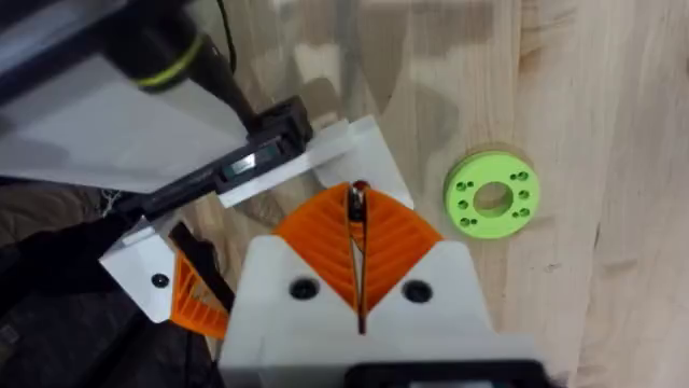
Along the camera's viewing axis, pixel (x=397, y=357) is 3.7 inches out.
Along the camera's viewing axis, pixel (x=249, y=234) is 16.7 inches out.
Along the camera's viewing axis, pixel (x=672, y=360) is 18.5 inches out.
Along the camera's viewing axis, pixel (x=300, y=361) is 3.8 inches out.
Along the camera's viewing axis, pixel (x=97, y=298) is 72.7 inches out.
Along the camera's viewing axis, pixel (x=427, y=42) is 13.4 inches out.
